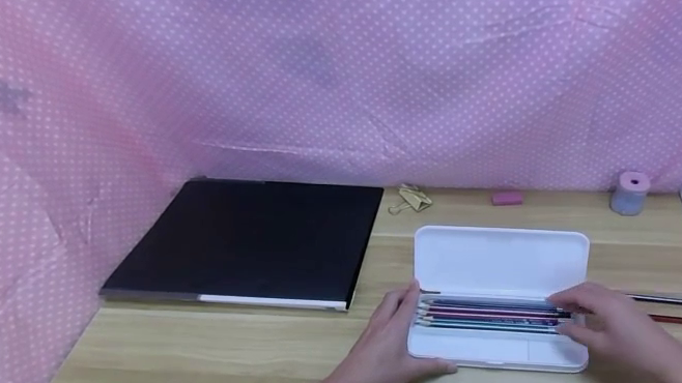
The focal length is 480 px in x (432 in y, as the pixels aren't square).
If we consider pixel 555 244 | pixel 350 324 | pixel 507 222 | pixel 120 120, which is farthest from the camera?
pixel 120 120

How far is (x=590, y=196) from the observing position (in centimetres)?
64.9

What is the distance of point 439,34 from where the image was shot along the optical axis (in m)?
0.524

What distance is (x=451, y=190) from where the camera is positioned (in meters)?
0.715

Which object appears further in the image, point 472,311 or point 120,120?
point 120,120

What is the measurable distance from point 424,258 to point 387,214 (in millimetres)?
146

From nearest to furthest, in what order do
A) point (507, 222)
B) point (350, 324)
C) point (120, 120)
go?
point (350, 324), point (507, 222), point (120, 120)

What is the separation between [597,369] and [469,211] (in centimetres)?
29.5

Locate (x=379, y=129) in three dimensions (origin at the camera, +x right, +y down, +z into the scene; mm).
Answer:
(50, -91, 649)

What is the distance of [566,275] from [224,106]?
0.495m

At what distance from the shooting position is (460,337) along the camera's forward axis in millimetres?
523

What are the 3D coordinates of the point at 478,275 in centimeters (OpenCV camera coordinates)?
(15.7, 10.9, 54.1)

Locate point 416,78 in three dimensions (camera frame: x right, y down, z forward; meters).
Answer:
(0.087, -0.148, 0.570)

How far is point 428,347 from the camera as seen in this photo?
52.4 cm

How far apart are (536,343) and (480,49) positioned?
370 millimetres

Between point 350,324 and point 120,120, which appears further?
point 120,120

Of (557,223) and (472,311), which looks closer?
(472,311)

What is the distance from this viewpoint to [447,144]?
2.001 ft

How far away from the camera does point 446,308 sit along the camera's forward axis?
0.558 metres

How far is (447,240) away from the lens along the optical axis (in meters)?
0.547

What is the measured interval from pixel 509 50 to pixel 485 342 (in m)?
0.364

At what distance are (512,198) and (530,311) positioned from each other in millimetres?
193

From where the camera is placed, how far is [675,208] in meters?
0.598
